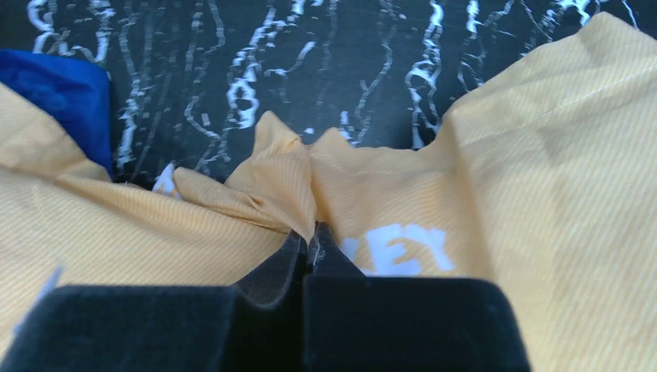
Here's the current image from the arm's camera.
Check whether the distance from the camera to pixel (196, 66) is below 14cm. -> no
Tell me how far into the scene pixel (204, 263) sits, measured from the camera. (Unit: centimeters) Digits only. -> 17
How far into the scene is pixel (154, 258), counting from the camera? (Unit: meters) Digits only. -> 0.17
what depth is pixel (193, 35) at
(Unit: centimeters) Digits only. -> 29
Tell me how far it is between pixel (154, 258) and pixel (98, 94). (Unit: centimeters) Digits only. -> 19
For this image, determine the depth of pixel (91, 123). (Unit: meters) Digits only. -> 0.28
